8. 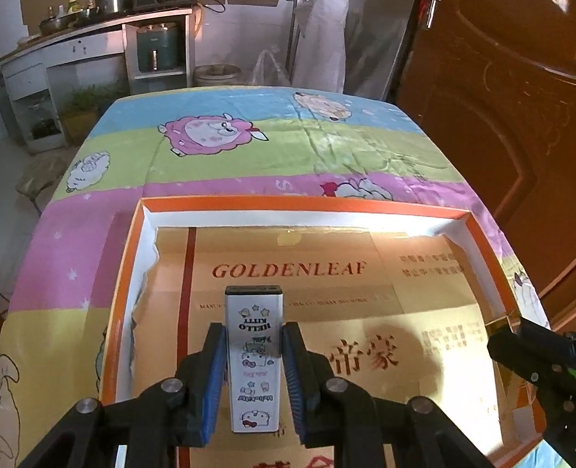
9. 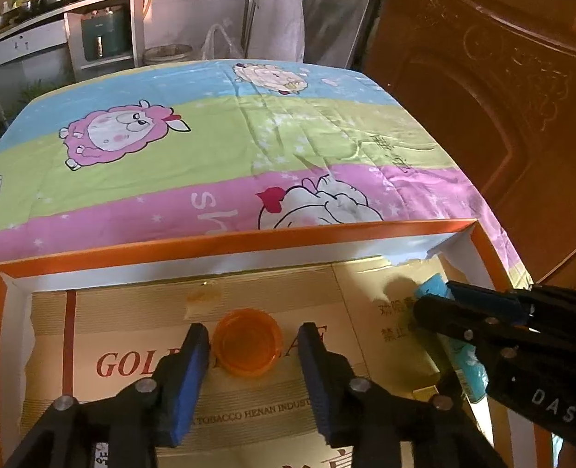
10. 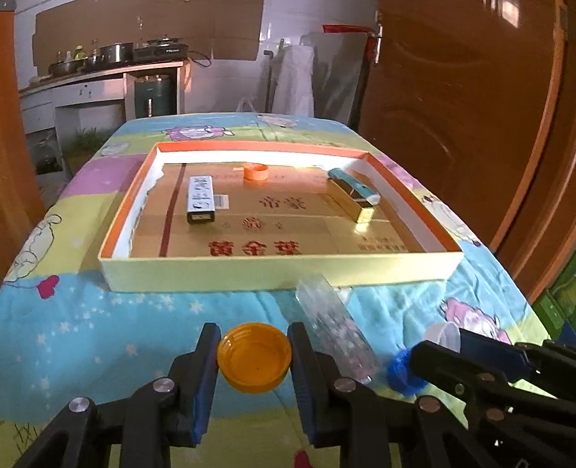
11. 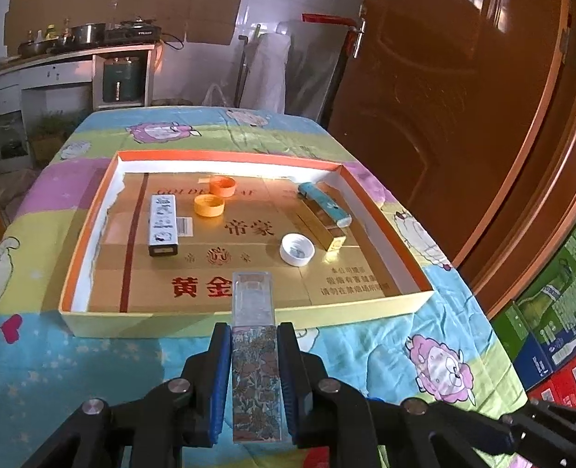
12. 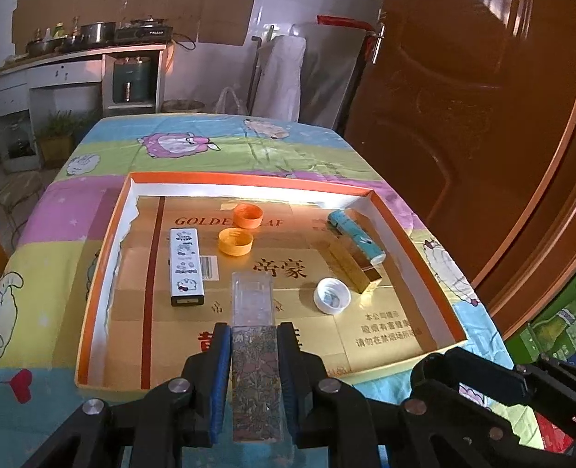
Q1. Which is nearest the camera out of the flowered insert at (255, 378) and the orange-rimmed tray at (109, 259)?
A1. flowered insert

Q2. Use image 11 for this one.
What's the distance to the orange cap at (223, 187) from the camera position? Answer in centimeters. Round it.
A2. 32

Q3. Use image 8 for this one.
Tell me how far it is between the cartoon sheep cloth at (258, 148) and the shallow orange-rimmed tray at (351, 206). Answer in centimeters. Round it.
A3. 14

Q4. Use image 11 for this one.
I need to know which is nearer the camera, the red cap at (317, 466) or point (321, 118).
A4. red cap at (317, 466)

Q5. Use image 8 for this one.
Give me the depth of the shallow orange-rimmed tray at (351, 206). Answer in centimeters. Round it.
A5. 22

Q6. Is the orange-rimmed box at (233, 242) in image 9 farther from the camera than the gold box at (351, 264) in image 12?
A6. Nope.

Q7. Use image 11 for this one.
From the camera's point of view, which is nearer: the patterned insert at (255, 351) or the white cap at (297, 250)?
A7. patterned insert

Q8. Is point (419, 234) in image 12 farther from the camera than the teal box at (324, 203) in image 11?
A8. Yep.

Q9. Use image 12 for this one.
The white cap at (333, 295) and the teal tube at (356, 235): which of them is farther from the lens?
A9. teal tube

